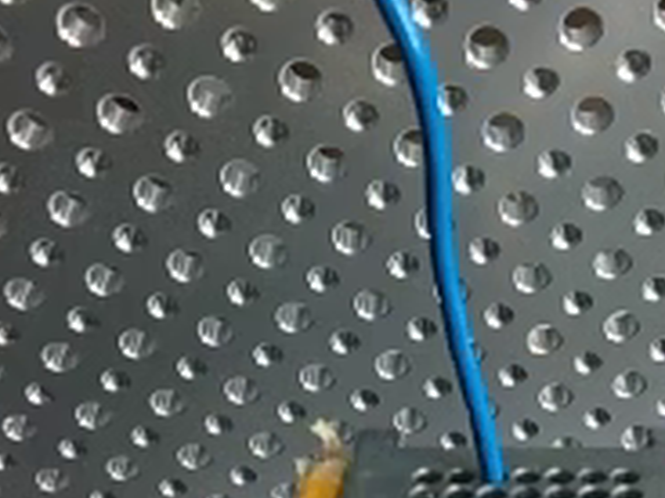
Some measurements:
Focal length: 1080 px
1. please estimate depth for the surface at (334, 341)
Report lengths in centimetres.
28.0 cm
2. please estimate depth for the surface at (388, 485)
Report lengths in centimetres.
11.9 cm
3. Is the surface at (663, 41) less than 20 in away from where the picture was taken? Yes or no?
Yes
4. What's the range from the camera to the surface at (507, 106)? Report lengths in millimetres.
239 mm
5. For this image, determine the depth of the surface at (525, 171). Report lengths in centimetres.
24.7 cm
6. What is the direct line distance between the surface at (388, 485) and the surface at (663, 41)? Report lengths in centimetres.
14.4 cm
